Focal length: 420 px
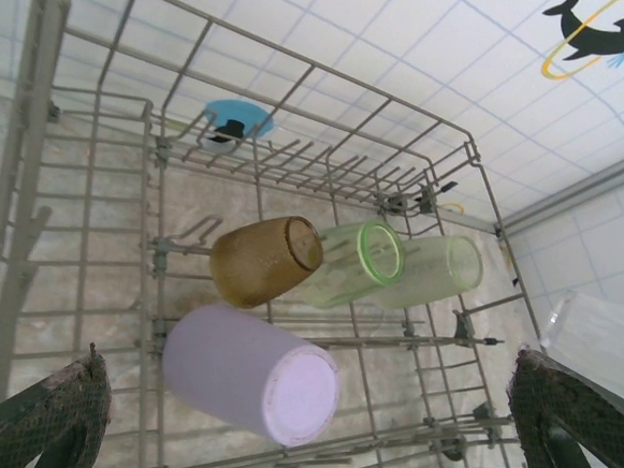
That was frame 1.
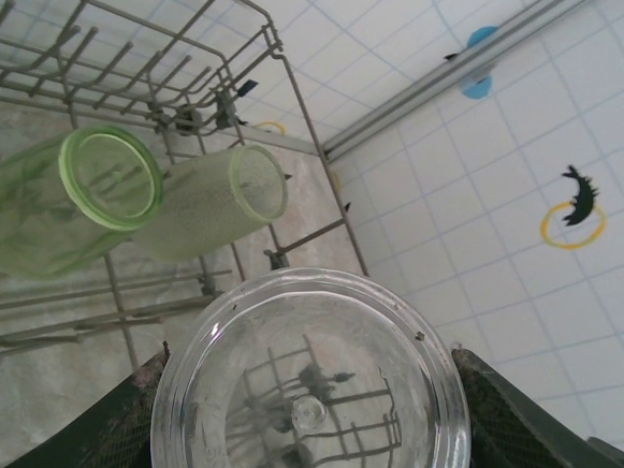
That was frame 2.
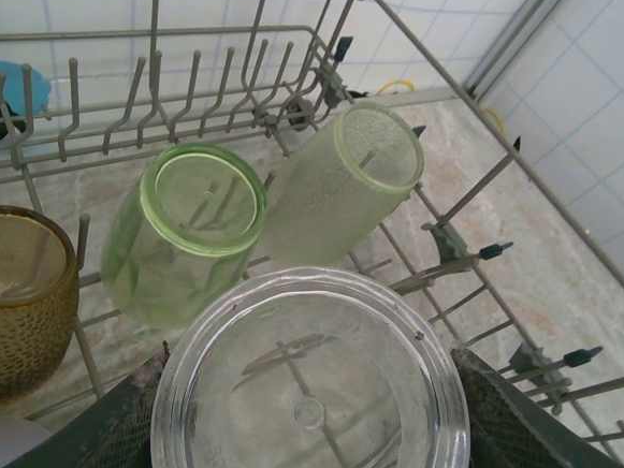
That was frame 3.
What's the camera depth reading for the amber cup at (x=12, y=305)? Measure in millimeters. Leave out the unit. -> 155
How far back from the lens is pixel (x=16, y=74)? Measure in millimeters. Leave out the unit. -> 317
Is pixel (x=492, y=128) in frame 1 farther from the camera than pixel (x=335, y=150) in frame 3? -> Yes
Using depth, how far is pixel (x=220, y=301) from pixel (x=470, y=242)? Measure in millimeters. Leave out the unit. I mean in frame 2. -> 644
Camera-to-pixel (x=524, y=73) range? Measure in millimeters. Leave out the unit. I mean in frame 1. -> 507
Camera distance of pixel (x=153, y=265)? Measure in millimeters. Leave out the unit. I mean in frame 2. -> 387
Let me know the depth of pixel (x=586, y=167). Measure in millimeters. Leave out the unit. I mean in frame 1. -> 736
